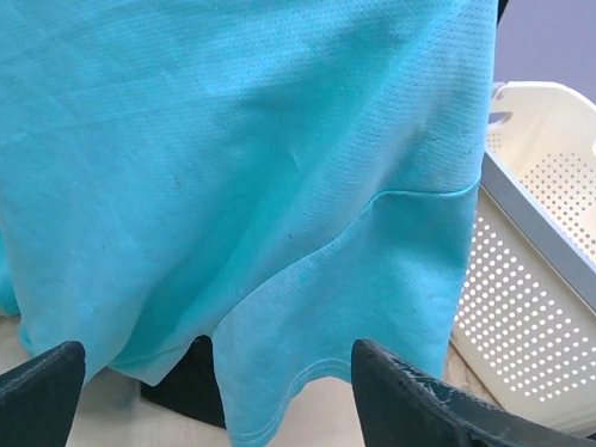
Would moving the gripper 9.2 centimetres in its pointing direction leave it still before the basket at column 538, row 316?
Yes
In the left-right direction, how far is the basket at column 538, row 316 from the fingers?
Right by 29.2 centimetres
